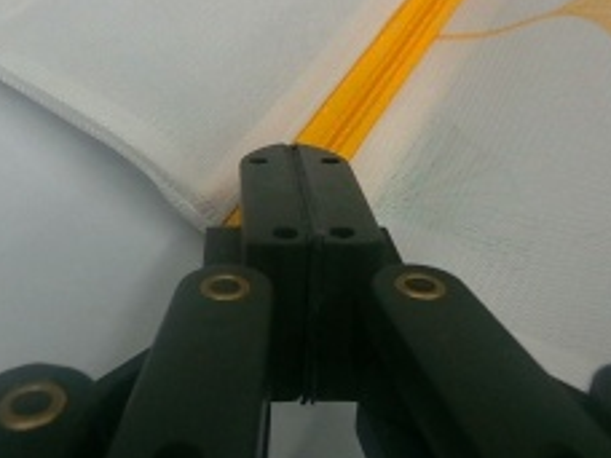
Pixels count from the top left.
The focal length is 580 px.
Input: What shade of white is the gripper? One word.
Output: Black
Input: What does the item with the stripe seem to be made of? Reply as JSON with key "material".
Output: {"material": "fabric"}
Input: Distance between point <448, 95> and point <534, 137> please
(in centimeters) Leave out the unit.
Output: 2
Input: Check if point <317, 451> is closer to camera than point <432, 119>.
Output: yes
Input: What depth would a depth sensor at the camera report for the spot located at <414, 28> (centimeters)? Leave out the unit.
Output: 14
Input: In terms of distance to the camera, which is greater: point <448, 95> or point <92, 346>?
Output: point <448, 95>
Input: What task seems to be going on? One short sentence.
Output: The gripper seems to be handling a white cloth with an orange stripe.
